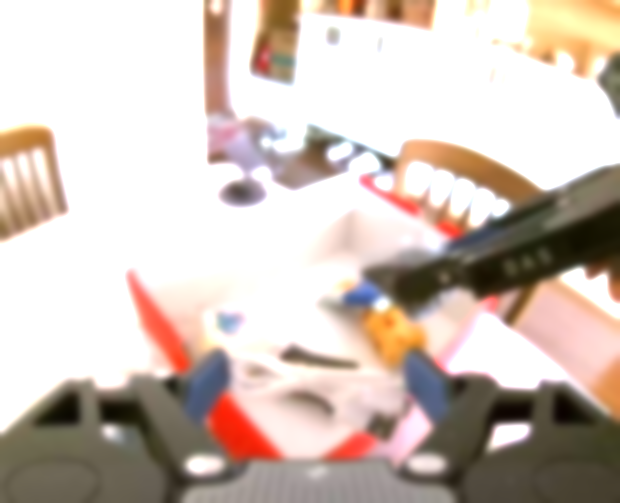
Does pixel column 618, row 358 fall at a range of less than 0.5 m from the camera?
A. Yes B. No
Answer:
B.
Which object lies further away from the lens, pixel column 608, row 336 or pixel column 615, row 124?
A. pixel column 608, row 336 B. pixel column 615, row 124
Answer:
A.
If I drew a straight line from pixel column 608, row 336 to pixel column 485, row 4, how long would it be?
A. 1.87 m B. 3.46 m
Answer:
A.
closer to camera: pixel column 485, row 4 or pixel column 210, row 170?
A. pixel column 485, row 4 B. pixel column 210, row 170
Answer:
B.
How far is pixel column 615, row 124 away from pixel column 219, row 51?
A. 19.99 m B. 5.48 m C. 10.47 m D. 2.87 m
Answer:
D.
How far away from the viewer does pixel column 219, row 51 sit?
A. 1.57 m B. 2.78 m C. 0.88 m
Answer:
B.
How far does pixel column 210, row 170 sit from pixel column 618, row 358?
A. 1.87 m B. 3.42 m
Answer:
A.
